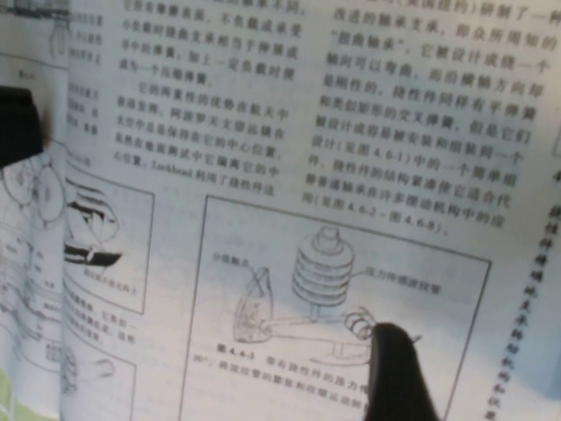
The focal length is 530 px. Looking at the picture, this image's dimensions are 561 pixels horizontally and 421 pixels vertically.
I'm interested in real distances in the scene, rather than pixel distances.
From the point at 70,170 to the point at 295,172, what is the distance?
7.4 cm

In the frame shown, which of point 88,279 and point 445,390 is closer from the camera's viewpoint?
point 445,390

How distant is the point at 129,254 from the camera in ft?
0.519

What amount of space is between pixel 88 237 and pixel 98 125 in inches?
1.37

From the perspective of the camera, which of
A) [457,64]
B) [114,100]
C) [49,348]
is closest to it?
[457,64]

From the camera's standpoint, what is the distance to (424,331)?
0.129m

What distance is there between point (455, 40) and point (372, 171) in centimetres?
3.3

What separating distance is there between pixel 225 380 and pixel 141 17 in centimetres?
10.3

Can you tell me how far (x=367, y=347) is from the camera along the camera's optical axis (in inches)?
5.39

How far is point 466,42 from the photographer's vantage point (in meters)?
0.112

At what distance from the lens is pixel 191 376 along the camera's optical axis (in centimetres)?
16.0

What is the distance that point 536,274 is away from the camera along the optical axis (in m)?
0.115

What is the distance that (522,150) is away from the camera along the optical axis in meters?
0.111

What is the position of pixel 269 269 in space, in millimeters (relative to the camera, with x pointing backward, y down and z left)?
(-143, 13, 3)

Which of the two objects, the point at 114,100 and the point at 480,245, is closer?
the point at 480,245

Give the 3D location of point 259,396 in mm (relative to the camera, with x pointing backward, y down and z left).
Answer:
(-154, 50, 6)

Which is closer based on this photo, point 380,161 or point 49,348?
point 380,161

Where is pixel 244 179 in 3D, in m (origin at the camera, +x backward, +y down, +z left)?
(-0.139, -0.011, 0.009)

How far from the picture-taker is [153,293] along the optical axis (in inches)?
6.21

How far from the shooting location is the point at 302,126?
0.130 meters

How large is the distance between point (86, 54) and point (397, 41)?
0.282 ft

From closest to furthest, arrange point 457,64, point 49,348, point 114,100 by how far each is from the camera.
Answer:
point 457,64
point 114,100
point 49,348
